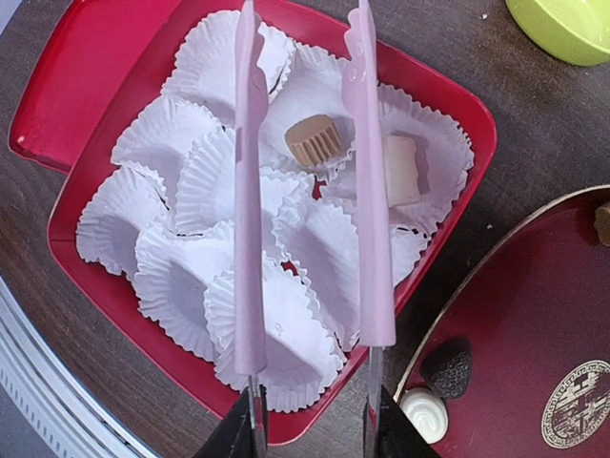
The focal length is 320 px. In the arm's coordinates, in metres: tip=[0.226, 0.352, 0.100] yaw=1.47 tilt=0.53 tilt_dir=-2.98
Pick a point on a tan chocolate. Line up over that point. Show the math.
Tan chocolate: at (315, 140)
Spot straight below the gripper: (334, 346)
Error right in the image ~ -0.006 m
Error up in the image ~ 0.104 m
Image right, in the arm's axes = (cos(yaw), sin(yaw)) = (cos(1.47), sin(1.47)) = (0.101, 0.995)
Image up, in the arm's axes = (-sin(yaw), cos(yaw)) = (-0.995, 0.101)
Move = error right * image right + error up * image up = -0.006 * (0.101, 0.995) + 0.104 * (-0.995, 0.101) = (-0.104, 0.005) m
Target = tip + move = (0.226, 0.352) + (-0.104, 0.005) = (0.122, 0.357) m
Distance to move = sqrt((-0.104)**2 + 0.005**2) = 0.104 m
Already lined up (within 0.02 m)? 0.104 >= 0.02, so no
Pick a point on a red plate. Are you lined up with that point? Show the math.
Red plate: at (111, 293)
Spot straight below the gripper: (334, 346)
Error right in the image ~ -0.123 m
Error up in the image ~ 0.026 m
Image right, in the arm's axes = (cos(yaw), sin(yaw)) = (cos(1.47), sin(1.47)) = (0.101, 0.995)
Image up, in the arm's axes = (-sin(yaw), cos(yaw)) = (-0.995, 0.101)
Move = error right * image right + error up * image up = -0.123 * (0.101, 0.995) + 0.026 * (-0.995, 0.101) = (-0.038, -0.120) m
Target = tip + move = (0.226, 0.352) + (-0.038, -0.120) = (0.188, 0.232) m
Distance to move = sqrt((-0.038)**2 + (-0.120)**2) = 0.126 m
Lined up (within 0.02 m)? 0.126 >= 0.02, so no
